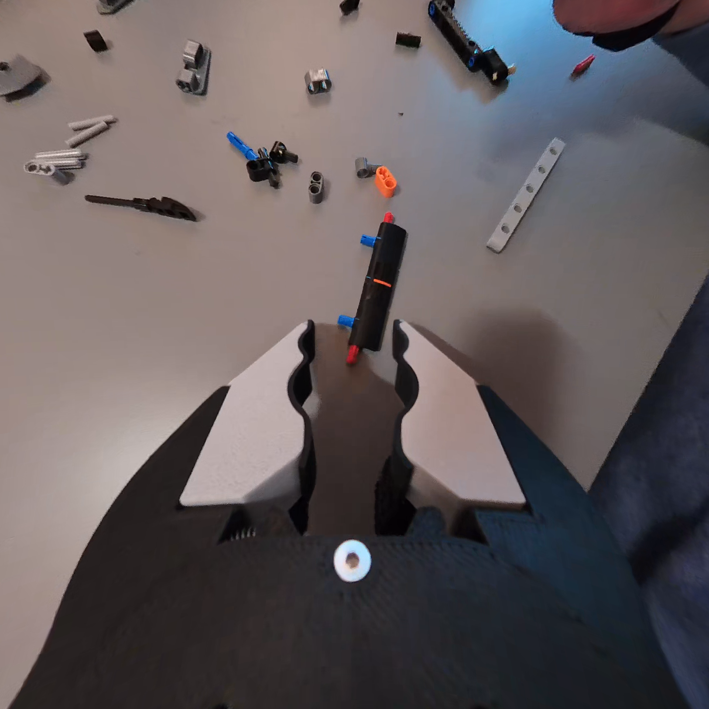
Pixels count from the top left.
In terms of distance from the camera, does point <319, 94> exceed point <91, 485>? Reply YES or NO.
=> YES.
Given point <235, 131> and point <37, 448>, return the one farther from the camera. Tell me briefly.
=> Of point <235, 131> and point <37, 448>, the one with the larger depth is point <235, 131>.
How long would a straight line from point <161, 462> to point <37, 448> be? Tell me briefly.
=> The distance of point <161, 462> from point <37, 448> is about 12.6 centimeters.
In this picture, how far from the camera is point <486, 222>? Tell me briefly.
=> Point <486, 222> is at a depth of 17.7 centimeters.
